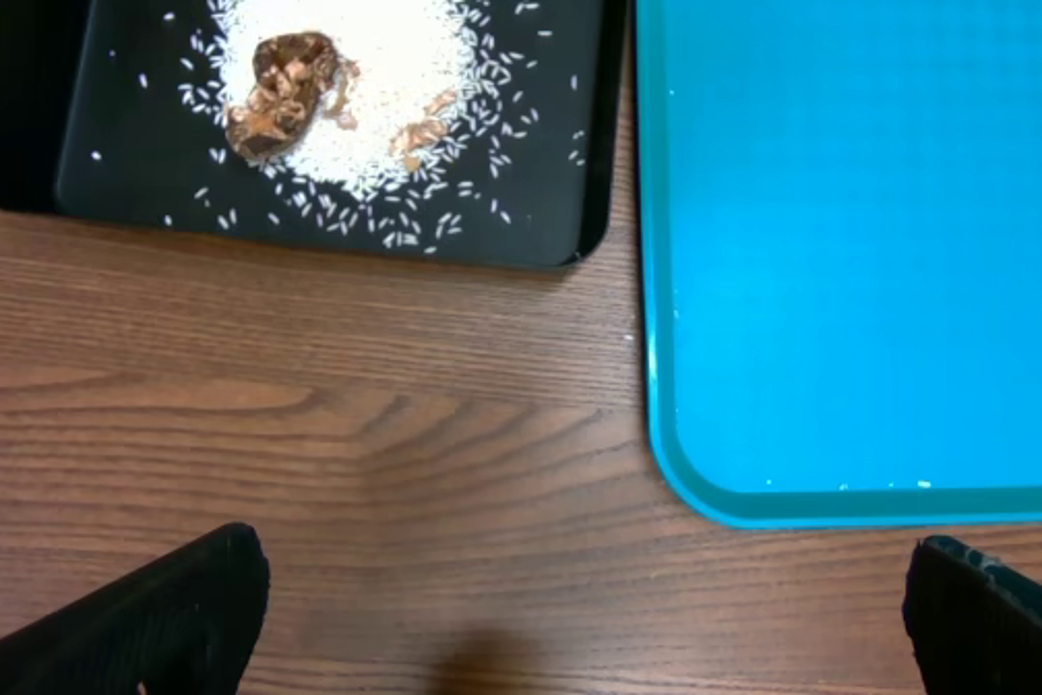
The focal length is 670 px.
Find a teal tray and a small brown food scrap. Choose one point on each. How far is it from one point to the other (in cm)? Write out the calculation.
Teal tray: at (943, 288), depth: about 34.0 cm
Small brown food scrap: at (294, 61), depth: about 29.8 cm
Gap across the image: about 32.7 cm
Depth gap = 34.0 - 29.8 = 4.2 cm
Straight-line distance = sqrt(gap across the image^2 + depth gap^2) = sqrt(32.7^2 + 4.2^2) = 33.0 cm
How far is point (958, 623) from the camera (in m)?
0.083
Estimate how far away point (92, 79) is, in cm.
31.8
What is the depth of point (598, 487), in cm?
31.9
